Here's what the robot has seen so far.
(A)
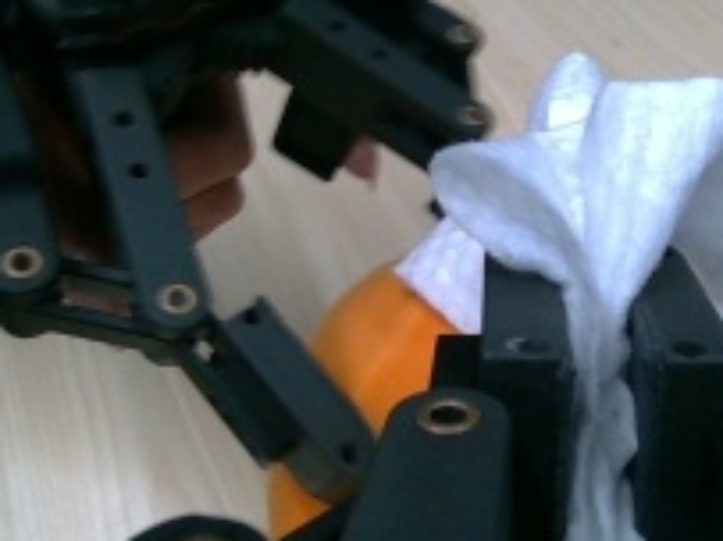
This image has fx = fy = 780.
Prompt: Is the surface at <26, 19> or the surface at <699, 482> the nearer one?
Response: The surface at <699, 482> is closest.

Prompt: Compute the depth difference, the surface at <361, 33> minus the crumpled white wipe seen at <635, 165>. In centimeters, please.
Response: By about 7.5 centimetres.

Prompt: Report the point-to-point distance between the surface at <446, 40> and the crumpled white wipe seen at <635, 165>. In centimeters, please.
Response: 9.1 centimetres

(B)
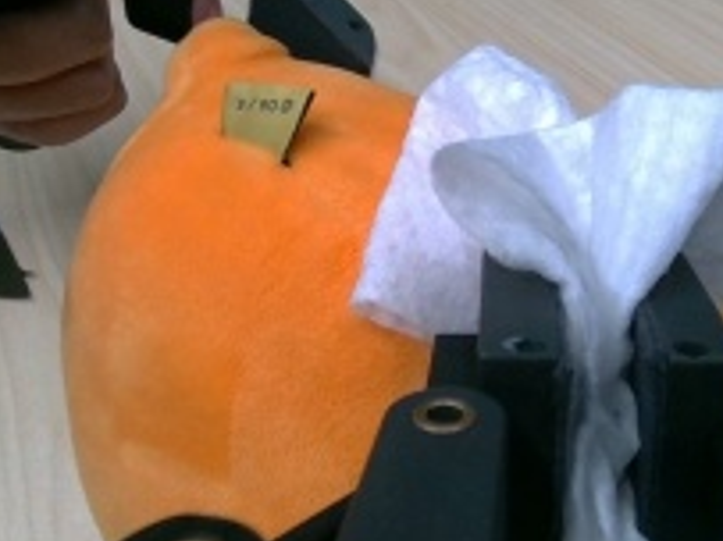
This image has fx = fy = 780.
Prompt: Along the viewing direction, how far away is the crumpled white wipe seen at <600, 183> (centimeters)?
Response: Depth: 9.0 centimetres.

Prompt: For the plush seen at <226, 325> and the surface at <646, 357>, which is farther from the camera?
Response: I think the plush seen at <226, 325>.

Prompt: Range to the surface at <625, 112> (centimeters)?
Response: 9.1 centimetres.

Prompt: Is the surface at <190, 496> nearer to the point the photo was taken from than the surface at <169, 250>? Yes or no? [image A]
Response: no

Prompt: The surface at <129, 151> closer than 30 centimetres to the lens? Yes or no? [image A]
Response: yes

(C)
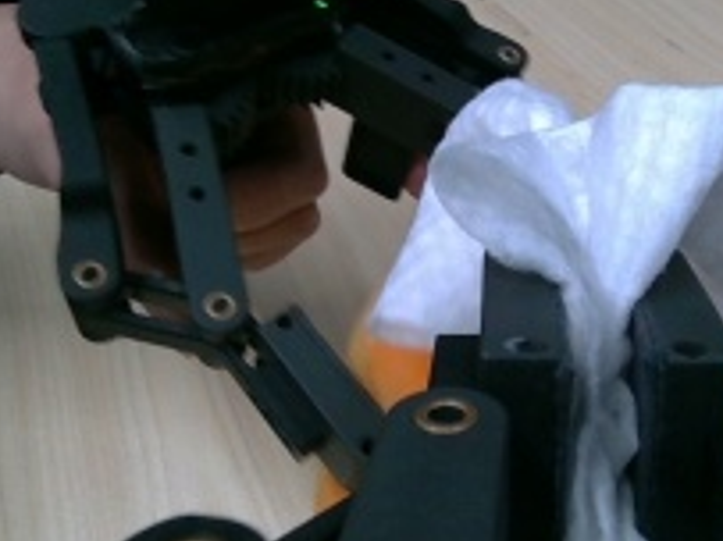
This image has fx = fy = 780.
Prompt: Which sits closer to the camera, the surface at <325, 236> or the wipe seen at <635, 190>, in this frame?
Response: The wipe seen at <635, 190> is nearer.

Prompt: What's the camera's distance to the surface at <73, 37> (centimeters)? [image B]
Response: 21.7 centimetres from the camera.

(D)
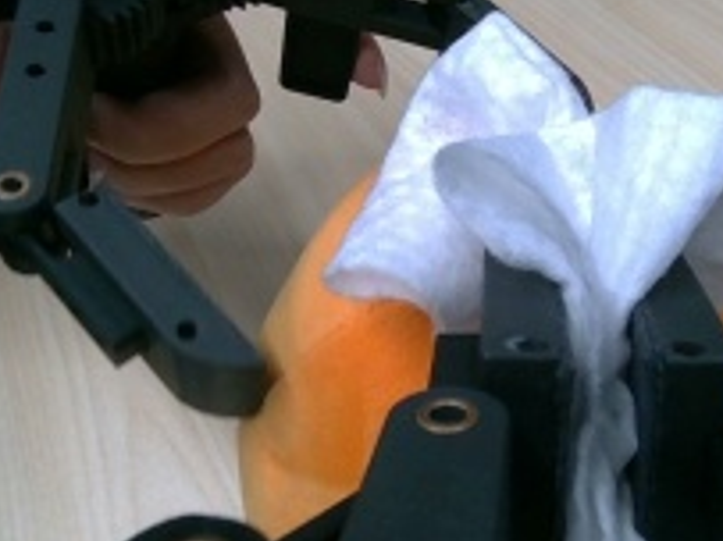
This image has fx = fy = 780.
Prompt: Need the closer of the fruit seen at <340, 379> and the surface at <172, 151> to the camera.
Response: Closer: the fruit seen at <340, 379>

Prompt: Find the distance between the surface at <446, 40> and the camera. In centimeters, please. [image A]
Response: 17.0 centimetres from the camera.

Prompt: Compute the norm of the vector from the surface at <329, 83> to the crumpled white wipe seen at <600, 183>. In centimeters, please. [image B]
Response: About 5.7 centimetres apart.

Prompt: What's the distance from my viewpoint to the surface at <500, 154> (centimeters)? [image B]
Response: About 9.0 centimetres.

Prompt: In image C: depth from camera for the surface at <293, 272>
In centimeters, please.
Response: The depth is 31.3 centimetres.

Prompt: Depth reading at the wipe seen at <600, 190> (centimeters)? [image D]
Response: Somewhere near 9.1 centimetres.

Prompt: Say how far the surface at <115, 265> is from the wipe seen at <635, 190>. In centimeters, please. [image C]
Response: Somewhere around 9.9 centimetres.

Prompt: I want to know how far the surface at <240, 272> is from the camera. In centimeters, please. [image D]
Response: I'd say 28.0 centimetres.

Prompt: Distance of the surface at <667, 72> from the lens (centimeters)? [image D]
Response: Somewhere near 30.9 centimetres.

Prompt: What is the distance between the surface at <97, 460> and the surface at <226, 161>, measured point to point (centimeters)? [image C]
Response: It comes to 12.0 centimetres.

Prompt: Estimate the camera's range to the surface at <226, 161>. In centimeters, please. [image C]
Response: Roughly 20.0 centimetres from the viewpoint.

